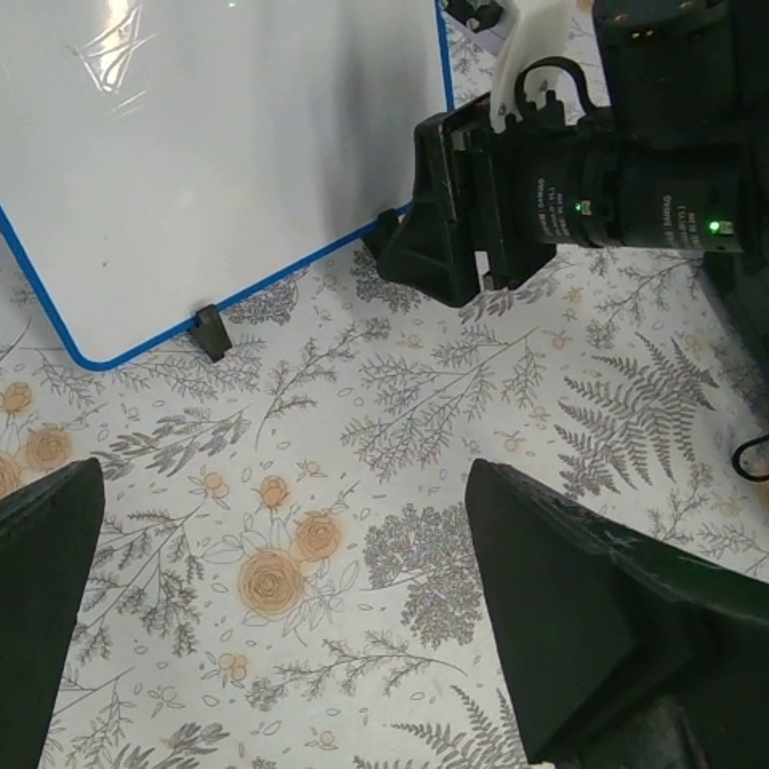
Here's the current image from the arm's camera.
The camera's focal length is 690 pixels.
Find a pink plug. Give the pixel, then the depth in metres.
No pink plug in view
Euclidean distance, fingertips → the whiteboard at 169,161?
Approx. 0.287 metres
